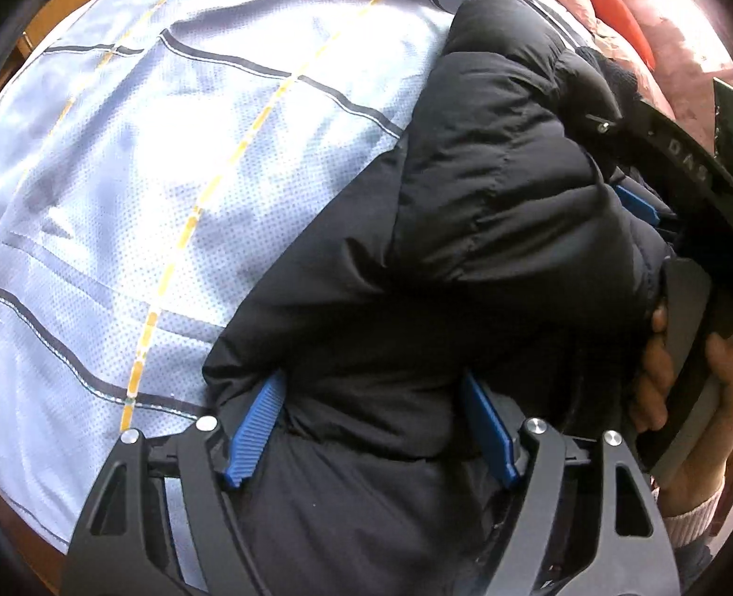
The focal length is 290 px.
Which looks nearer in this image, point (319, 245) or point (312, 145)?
point (319, 245)

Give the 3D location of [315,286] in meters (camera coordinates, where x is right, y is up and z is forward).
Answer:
(-0.015, 0.003, 0.085)

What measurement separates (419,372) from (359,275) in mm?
40

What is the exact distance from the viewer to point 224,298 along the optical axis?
0.099 metres

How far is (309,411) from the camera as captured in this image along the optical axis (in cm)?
10.0

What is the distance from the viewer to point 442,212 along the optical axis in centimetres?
7.9

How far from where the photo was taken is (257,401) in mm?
85

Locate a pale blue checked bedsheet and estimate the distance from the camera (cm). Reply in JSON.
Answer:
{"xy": [157, 182], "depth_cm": 8.5}

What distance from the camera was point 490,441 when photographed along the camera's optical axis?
0.243 ft

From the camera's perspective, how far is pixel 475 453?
0.304 feet

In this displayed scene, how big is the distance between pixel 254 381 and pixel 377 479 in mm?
57

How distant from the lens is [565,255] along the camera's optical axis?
0.220ft

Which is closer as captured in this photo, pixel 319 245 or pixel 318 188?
pixel 319 245

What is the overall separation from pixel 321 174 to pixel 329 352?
0.072 m

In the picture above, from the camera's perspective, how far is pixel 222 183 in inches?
3.76

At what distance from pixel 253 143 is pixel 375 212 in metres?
0.063

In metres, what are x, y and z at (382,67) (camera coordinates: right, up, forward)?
(0.008, 0.129, 0.124)
